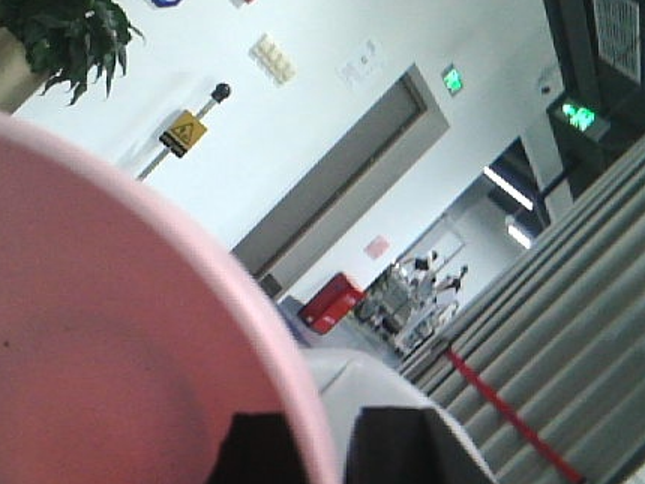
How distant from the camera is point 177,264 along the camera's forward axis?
0.120m

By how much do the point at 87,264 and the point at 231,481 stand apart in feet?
0.178

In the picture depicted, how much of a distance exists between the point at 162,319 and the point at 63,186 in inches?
1.17

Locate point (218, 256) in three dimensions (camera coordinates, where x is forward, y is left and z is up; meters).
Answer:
(0.104, 0.015, -0.002)

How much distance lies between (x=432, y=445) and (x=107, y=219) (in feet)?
0.206

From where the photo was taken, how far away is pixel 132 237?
12.1cm

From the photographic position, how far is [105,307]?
0.137m

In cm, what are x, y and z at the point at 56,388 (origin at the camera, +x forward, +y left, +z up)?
(14.5, 5.2, -2.9)

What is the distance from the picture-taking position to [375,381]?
1.029m

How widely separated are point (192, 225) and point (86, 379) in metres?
0.052

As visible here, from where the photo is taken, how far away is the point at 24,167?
0.116 metres

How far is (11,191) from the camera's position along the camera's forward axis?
0.396 ft

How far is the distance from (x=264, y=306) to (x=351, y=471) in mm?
25

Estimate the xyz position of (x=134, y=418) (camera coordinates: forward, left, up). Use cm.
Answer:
(14.1, 3.6, -3.4)

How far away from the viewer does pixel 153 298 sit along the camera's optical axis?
13.0cm

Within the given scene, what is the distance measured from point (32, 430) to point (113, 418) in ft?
0.059

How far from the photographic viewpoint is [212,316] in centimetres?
12.3

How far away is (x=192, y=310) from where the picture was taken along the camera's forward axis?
4.95 inches
